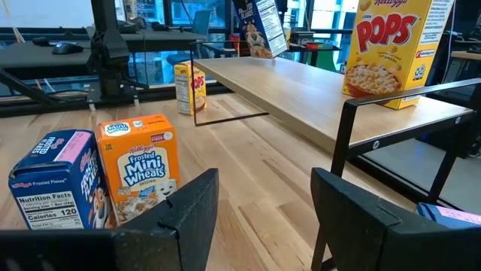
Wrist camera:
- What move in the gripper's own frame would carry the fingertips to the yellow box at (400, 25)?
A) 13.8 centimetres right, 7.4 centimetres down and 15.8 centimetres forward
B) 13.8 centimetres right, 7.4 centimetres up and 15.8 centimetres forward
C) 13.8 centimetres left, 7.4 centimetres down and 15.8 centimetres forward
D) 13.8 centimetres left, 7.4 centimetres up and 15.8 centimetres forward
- B)
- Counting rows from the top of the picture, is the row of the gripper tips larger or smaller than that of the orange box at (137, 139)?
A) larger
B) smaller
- A)
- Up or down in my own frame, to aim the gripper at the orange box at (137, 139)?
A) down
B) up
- A)
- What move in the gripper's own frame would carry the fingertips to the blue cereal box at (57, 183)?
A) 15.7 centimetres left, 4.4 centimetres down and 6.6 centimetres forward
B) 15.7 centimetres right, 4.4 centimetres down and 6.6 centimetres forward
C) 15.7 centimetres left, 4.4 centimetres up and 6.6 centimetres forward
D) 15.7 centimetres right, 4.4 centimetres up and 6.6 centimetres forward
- A)
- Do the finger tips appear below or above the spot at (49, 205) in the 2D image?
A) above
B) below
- A)
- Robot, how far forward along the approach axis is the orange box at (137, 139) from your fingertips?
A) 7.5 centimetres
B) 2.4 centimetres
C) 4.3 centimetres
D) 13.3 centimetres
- D)
